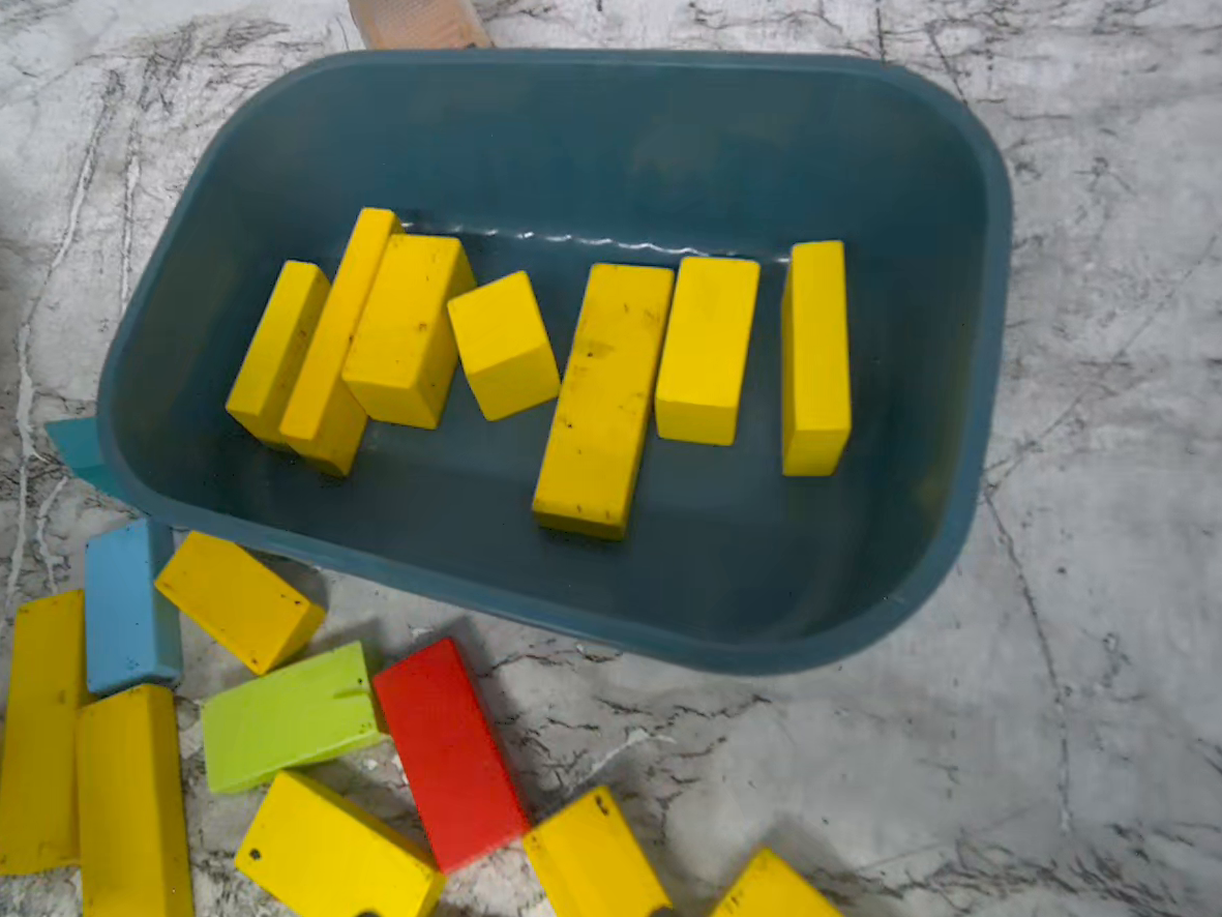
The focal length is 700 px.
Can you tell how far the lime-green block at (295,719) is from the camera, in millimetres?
It's roughly 227 millimetres from the lens.
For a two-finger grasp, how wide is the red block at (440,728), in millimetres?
Best guess: 30 millimetres.
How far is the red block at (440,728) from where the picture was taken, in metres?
About 0.215 metres.
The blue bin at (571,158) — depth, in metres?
Its depth is about 0.241 metres.
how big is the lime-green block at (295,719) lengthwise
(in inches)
That's around 2.4 inches.
